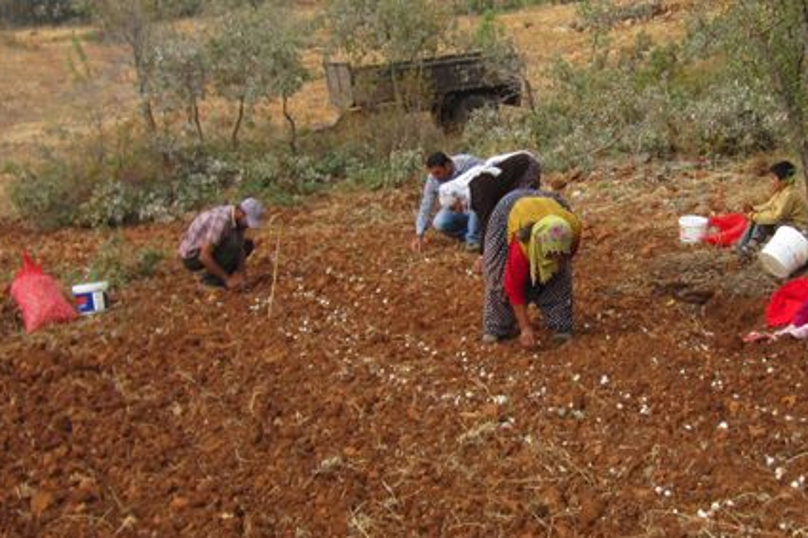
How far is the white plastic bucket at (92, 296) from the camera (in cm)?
566.4
